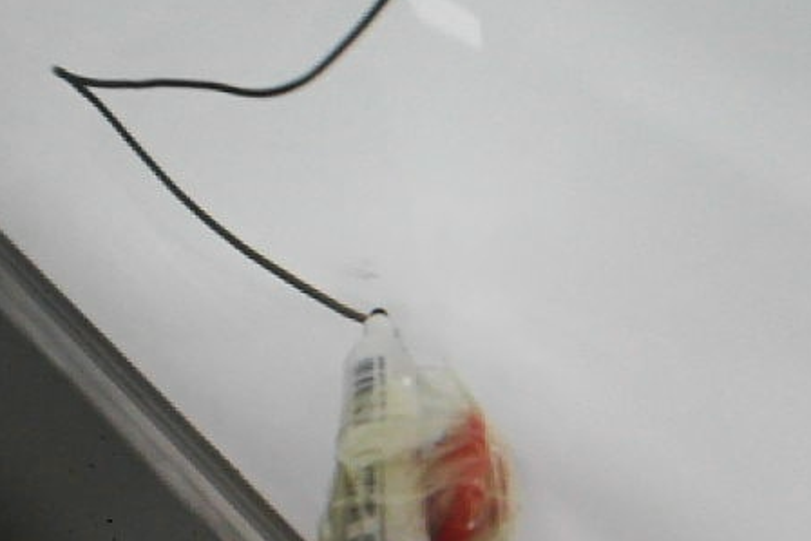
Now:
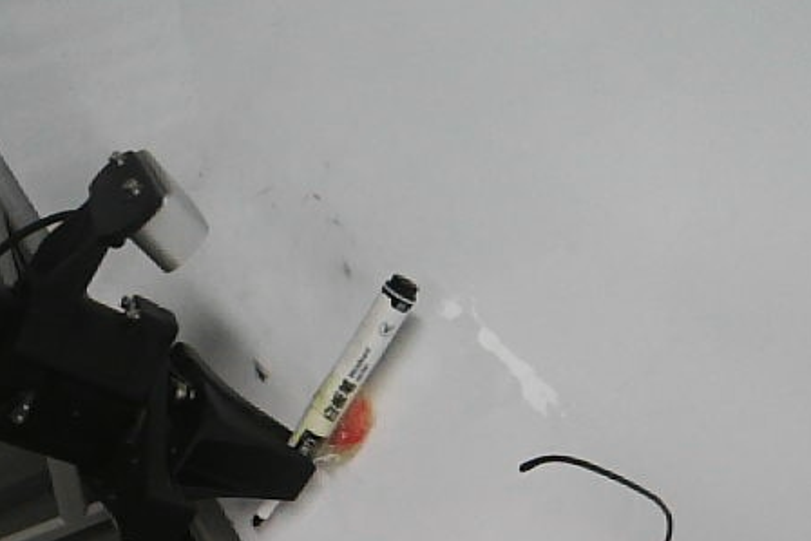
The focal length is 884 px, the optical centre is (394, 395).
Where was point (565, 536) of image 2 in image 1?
out of view
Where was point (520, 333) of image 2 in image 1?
out of view
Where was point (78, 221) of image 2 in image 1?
moved
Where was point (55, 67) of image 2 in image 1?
out of view
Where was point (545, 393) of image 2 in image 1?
out of view
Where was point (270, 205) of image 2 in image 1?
out of view
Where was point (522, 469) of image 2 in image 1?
out of view
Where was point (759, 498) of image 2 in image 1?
out of view
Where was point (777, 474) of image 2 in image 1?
out of view
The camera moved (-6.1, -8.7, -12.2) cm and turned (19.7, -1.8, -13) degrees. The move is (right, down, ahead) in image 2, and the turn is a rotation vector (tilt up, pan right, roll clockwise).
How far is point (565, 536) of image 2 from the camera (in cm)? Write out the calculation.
In image 1: out of view, so can't triangulate
Depth by eye: about 33.9 cm
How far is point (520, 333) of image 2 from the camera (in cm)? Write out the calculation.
In image 1: out of view, so can't triangulate
Depth by eye: about 36.9 cm
